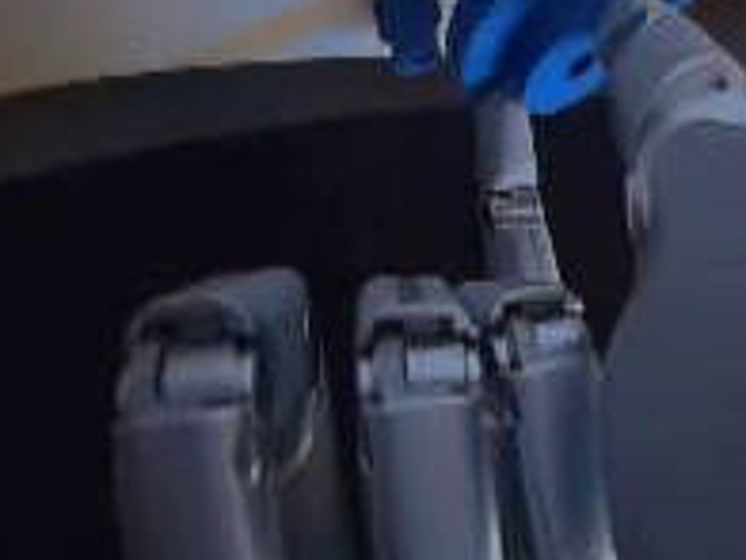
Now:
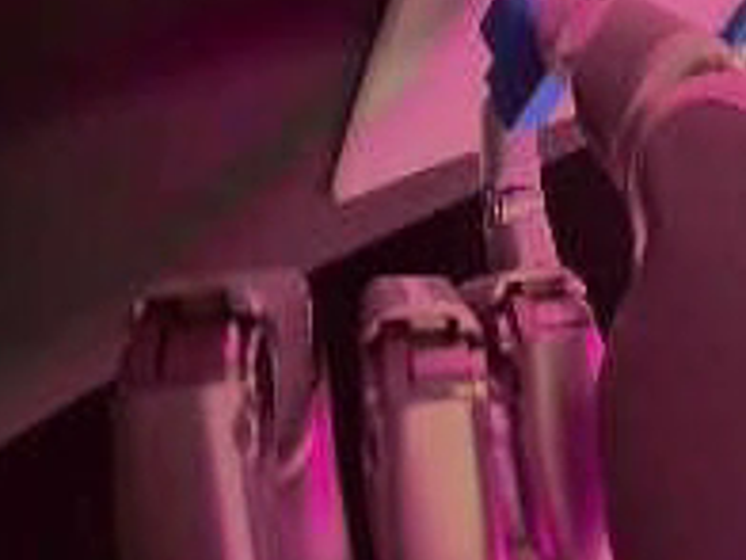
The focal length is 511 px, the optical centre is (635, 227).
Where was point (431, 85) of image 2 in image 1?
out of view
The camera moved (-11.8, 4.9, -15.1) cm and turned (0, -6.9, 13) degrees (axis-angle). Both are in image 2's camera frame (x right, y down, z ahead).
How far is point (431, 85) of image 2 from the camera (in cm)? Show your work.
In image 1: out of view, so can't triangulate
Depth by eye ≈ 14.7 cm
